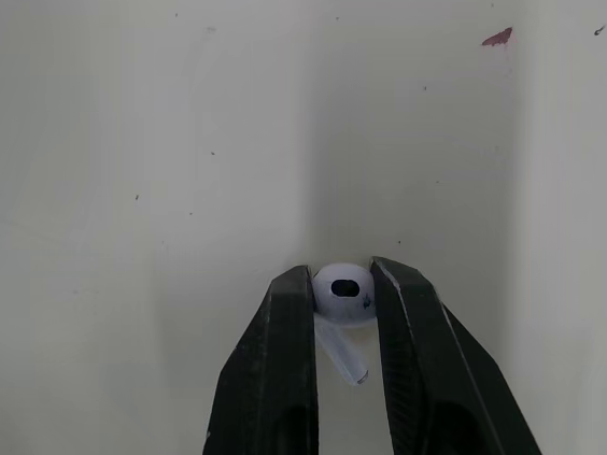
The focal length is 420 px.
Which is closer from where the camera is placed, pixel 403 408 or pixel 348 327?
pixel 403 408

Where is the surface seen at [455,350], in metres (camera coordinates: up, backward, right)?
(-0.020, -0.066, 0.024)

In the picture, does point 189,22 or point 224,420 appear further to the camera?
point 189,22

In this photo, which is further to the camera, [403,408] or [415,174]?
[415,174]

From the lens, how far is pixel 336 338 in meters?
0.098

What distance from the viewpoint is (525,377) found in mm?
110

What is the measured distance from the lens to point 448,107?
0.094 metres

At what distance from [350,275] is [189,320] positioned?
0.138 feet

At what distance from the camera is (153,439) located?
0.371 ft

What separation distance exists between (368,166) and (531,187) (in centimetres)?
3.9

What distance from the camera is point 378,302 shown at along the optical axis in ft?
0.291

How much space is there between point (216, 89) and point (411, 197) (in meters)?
0.050

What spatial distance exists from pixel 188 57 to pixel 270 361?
6.5 cm

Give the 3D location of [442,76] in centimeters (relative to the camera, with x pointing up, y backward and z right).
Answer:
(3.3, -9.3, 3.1)

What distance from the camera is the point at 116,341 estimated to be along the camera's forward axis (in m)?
0.106

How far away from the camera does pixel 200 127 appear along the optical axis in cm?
9.3

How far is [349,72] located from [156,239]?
0.191 ft

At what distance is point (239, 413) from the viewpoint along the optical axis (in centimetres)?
6.1

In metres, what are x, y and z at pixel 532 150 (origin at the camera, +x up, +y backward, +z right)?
(0.018, -0.097, 0.053)

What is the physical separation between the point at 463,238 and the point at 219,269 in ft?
0.195

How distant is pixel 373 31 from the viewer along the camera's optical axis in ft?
0.294
